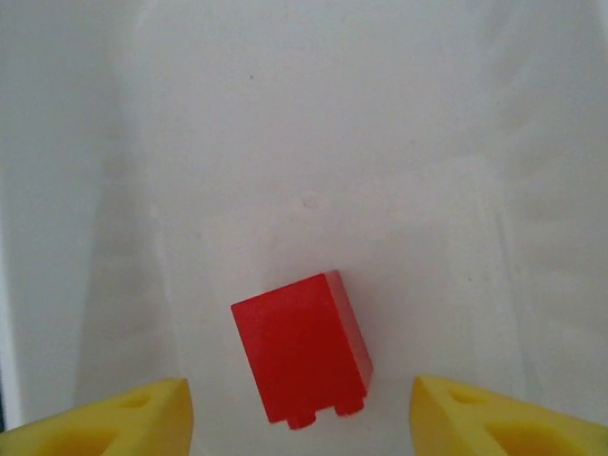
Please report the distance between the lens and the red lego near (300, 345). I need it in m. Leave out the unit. 0.129
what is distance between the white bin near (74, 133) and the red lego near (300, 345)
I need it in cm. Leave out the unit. 11.0
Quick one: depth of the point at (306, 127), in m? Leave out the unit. 0.167
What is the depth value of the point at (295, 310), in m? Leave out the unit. 0.130
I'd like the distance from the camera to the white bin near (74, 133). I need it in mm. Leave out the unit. 156
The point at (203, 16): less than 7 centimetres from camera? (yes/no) no
